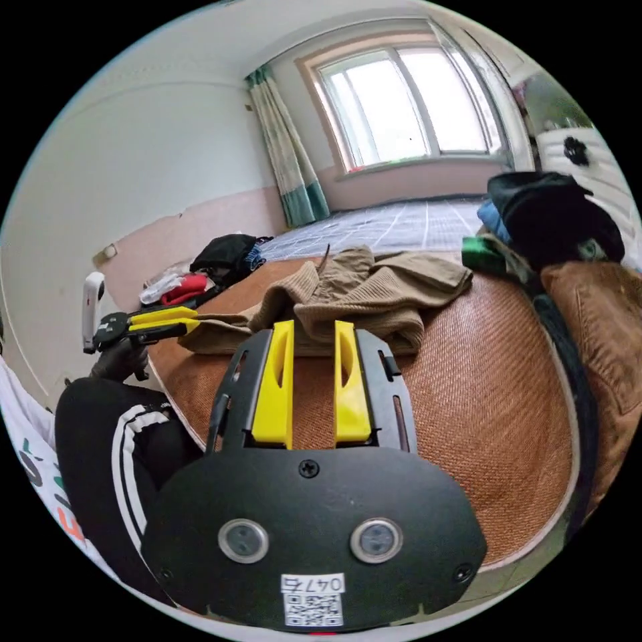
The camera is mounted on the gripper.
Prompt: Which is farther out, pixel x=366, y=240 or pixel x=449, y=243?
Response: pixel x=366, y=240

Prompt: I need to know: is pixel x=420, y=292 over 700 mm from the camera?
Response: nope

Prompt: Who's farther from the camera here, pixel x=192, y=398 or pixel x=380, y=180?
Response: pixel x=380, y=180

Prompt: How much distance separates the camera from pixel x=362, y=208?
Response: approximately 2103 mm

